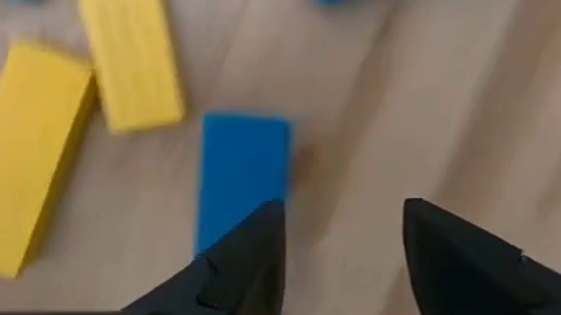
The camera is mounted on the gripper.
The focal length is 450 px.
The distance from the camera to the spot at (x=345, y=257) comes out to 18.1 cm.
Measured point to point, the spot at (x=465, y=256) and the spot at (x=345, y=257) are 11.2 cm apart.
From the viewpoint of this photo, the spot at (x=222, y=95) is 16.1 cm away.
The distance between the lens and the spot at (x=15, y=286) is 16.8 cm.
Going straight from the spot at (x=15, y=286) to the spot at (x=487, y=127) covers 19.0 cm.
